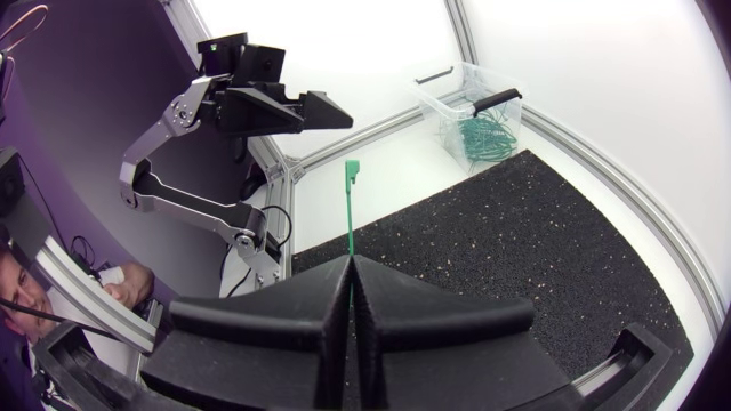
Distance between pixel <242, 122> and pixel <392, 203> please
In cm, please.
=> Approximately 39.5 centimetres
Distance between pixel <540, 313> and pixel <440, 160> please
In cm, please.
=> Approximately 43.2 centimetres
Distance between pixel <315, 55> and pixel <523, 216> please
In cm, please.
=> Approximately 66.3 centimetres
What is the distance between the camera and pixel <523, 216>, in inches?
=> Approximately 15.2 inches
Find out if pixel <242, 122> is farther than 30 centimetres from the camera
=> No
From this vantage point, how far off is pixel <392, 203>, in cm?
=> Approximately 56.7 centimetres
